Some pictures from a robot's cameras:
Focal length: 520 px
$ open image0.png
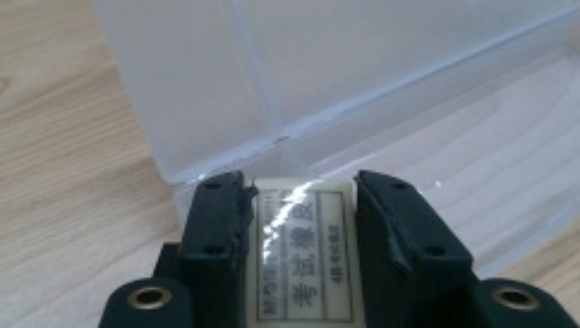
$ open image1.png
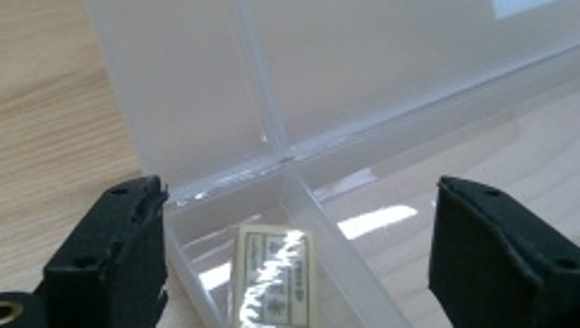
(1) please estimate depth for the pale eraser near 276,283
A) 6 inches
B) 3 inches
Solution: A) 6 inches
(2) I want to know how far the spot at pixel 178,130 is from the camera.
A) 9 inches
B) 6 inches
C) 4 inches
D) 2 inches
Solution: B) 6 inches
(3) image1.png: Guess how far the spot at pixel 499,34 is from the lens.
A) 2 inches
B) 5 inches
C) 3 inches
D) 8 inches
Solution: D) 8 inches
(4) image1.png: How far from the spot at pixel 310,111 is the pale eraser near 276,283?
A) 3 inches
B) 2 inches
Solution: B) 2 inches
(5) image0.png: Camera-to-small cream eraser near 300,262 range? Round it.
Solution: 4 inches
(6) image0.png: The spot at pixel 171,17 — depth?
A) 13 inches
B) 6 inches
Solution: B) 6 inches
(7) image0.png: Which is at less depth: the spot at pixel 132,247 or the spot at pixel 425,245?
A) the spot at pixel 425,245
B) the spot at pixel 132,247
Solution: A) the spot at pixel 425,245
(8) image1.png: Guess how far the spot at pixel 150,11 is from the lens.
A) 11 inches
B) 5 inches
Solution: B) 5 inches
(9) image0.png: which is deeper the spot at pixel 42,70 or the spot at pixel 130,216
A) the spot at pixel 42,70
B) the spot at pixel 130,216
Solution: A) the spot at pixel 42,70
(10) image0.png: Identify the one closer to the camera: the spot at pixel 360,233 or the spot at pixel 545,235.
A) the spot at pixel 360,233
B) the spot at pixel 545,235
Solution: A) the spot at pixel 360,233
